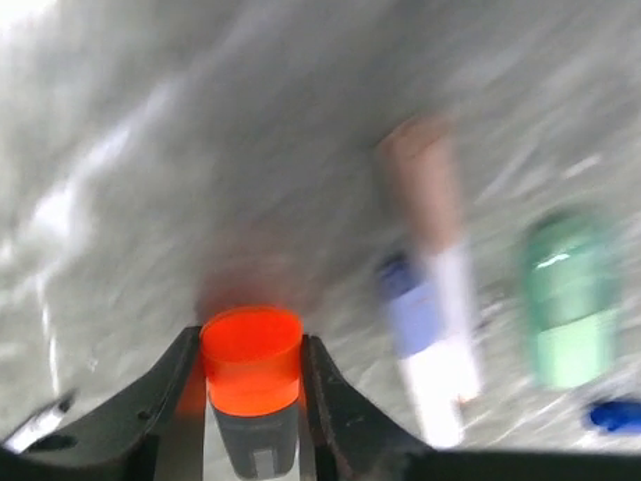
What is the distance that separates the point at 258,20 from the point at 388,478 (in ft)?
0.262

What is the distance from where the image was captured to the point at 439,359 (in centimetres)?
16.9

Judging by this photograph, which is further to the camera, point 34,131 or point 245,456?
point 245,456

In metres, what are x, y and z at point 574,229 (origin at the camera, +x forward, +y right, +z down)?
(0.145, 0.065, -0.003)

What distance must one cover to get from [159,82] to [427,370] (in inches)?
4.69

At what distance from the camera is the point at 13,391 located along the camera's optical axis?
160 mm

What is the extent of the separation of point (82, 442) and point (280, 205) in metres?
0.071

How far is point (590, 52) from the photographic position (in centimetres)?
11.4

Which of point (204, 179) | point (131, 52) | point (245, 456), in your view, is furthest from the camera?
point (245, 456)

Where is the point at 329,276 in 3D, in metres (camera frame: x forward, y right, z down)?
(0.149, 0.002, 0.010)

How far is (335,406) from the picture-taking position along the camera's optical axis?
0.091 metres

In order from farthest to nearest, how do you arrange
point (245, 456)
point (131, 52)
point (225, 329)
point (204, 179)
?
point (245, 456) → point (225, 329) → point (204, 179) → point (131, 52)

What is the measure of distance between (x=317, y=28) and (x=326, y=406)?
65 millimetres

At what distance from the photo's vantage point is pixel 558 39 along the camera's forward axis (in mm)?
110

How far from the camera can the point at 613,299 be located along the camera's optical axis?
0.186 m

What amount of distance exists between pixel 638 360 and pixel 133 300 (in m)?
0.200

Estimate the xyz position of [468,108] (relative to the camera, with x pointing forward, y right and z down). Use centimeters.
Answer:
(11.7, 3.0, -2.7)

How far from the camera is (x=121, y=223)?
0.121 m

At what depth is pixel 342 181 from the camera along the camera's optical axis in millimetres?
125

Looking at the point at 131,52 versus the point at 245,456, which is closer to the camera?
the point at 131,52

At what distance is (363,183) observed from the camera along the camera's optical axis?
12.7 centimetres

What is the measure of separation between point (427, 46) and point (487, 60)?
1.3 cm

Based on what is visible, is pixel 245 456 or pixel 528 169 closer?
pixel 528 169
